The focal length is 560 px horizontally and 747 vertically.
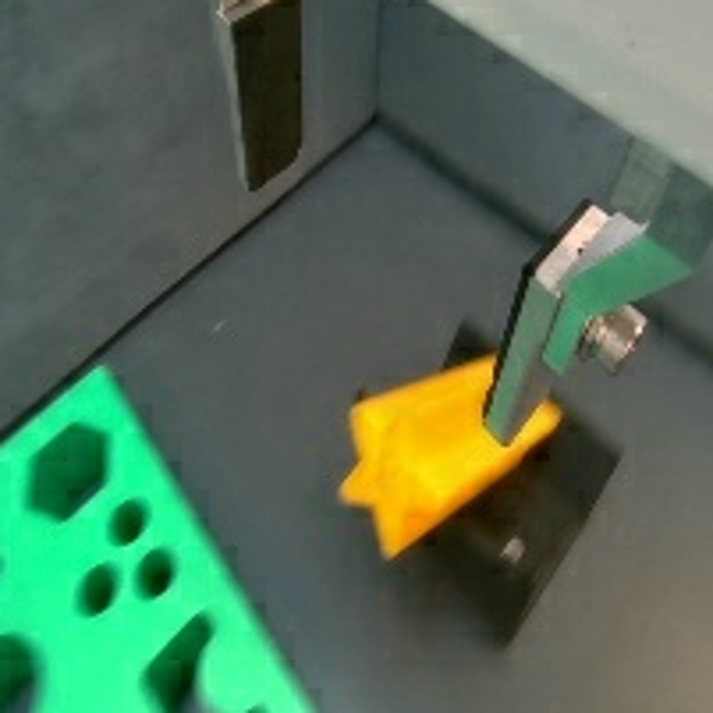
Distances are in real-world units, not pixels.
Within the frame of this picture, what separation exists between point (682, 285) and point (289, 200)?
326 millimetres

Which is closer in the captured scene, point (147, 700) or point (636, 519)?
point (147, 700)

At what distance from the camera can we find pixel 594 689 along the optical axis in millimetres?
305

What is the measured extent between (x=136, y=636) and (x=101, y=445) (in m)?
0.114

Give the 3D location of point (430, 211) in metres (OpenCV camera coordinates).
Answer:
(0.066, -0.096, 0.498)

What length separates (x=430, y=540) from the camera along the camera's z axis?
1.101 ft

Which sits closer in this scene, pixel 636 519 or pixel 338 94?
pixel 636 519

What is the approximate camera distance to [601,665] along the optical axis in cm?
31.1

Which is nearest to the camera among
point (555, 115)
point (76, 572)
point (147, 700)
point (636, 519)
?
point (147, 700)

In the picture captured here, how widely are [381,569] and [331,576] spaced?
0.102 feet

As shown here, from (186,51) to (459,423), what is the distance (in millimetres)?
350

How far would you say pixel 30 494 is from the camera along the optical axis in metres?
0.328

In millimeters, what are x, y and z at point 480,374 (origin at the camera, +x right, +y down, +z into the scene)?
(70, 8, 315)

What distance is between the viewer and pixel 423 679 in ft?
1.025

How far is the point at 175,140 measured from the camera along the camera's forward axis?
461 mm

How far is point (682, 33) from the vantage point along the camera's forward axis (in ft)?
0.207

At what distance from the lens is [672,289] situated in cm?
41.5

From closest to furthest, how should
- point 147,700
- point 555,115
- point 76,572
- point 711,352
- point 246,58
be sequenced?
point 246,58
point 147,700
point 76,572
point 711,352
point 555,115

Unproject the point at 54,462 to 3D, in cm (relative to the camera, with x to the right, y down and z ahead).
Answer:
(-19.6, 5.2, 35.1)

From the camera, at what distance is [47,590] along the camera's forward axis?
0.295m

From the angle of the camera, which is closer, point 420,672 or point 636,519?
point 420,672

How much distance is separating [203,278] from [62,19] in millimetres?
180

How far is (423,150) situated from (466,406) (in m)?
0.308
